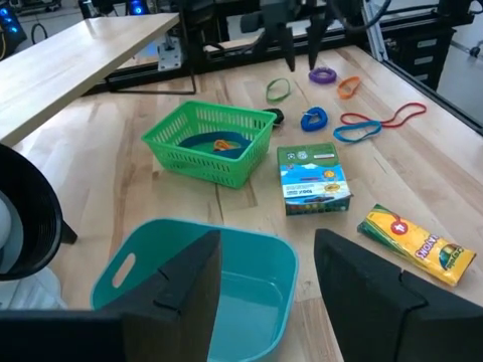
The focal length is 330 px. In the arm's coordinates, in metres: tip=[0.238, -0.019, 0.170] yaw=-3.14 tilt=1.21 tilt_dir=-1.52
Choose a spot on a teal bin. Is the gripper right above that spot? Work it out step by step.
Teal bin: pixel (259, 256)
Where the gripper would land: below the picture
Error right in the picture ≈ -0.014 m
Error up in the picture ≈ 0.105 m
Picture right, in the arm's axes = (cos(yaw), sin(yaw)) = (cos(-3.14), sin(-3.14)) = (-1.000, -0.002)
Picture up, in the arm's axes = (-sin(yaw), cos(yaw)) = (0.002, -1.000)
Move = error right × picture right + error up × picture up = -0.014 × (-1.000, -0.002) + 0.105 × (0.002, -1.000) = (0.014, -0.105) m
Target = tip + move = (0.238, -0.019) + (0.014, -0.105) = (0.252, -0.124) m
Length of the move = √(0.014² + (-0.105)²) = 0.106 m
Lined up (within 0.02 m)? 0.106 ≥ 0.02, so no
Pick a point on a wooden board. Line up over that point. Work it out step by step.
Wooden board: pixel (17, 94)
Where the gripper would land: below the picture
Error right in the picture ≈ -0.271 m
Error up in the picture ≈ 0.269 m
Picture right, in the arm's axes = (cos(yaw), sin(yaw)) = (cos(-3.14), sin(-3.14)) = (-1.000, -0.002)
Picture up, in the arm's axes = (-sin(yaw), cos(yaw)) = (0.002, -1.000)
Move = error right × picture right + error up × picture up = -0.271 × (-1.000, -0.002) + 0.269 × (0.002, -1.000) = (0.272, -0.268) m
Target = tip + move = (0.238, -0.019) + (0.272, -0.268) = (0.510, -0.287) m
Length of the move = √(0.272² + (-0.268)²) = 0.382 m
Lined up before the move (within 0.02 m)? 0.382 ≥ 0.02, so no
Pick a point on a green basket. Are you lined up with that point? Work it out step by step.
Green basket: pixel (200, 117)
Where the gripper would land: below the picture
Error right in the picture ≈ -0.093 m
Error up in the picture ≈ 0.369 m
Picture right, in the arm's axes = (cos(yaw), sin(yaw)) = (cos(-3.14), sin(-3.14)) = (-1.000, -0.002)
Picture up, in the arm's axes = (-sin(yaw), cos(yaw)) = (0.002, -1.000)
Move = error right × picture right + error up × picture up = -0.093 × (-1.000, -0.002) + 0.369 × (0.002, -1.000) = (0.094, -0.369) m
Target = tip + move = (0.238, -0.019) + (0.094, -0.369) = (0.332, -0.388) m
Length of the move = √(0.094² + (-0.369)²) = 0.381 m
Lined up (within 0.02 m)? 0.381 ≥ 0.02, so no
